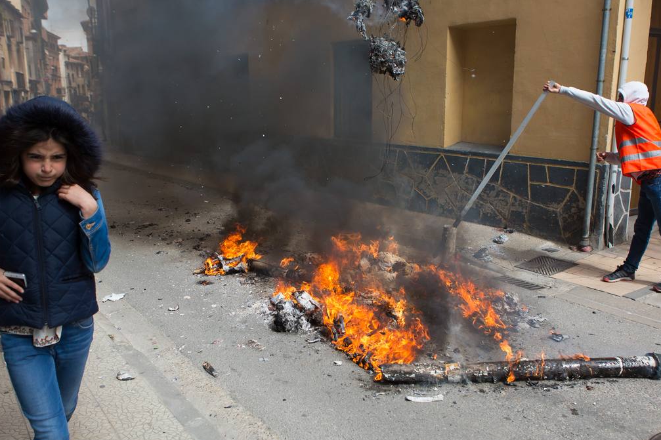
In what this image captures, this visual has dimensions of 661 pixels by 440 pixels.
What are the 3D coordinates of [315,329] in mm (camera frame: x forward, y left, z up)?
(4451, 122, -880)

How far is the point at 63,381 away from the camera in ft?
7.66

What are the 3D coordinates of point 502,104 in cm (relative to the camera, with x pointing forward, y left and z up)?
(757, -233, 157)

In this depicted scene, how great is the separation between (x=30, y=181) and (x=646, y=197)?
5.04 m

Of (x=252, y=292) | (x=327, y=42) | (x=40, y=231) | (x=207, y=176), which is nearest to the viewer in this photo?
(x=40, y=231)

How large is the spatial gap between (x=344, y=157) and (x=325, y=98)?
46.9 inches

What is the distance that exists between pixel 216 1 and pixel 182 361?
10086 millimetres

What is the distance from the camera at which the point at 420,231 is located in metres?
7.23

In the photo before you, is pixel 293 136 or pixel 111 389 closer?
pixel 111 389

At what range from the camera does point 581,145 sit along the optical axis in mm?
6361

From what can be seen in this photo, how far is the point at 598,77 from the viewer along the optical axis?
605 cm

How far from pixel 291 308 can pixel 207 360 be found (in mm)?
856

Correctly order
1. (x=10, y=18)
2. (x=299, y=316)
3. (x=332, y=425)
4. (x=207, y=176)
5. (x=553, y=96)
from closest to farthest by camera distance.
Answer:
1. (x=332, y=425)
2. (x=299, y=316)
3. (x=553, y=96)
4. (x=207, y=176)
5. (x=10, y=18)

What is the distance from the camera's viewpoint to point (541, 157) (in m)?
6.73

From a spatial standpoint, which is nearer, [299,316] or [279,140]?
[299,316]

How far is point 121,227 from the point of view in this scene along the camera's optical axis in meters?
8.09

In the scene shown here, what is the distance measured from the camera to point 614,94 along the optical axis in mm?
6103

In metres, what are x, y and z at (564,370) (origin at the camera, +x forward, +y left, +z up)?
(3.61, -1.51, -0.97)

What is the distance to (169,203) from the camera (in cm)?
998

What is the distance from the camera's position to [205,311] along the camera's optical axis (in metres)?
4.91

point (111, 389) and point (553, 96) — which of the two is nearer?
point (111, 389)

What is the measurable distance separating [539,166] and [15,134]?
5.99 m

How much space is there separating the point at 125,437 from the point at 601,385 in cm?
288
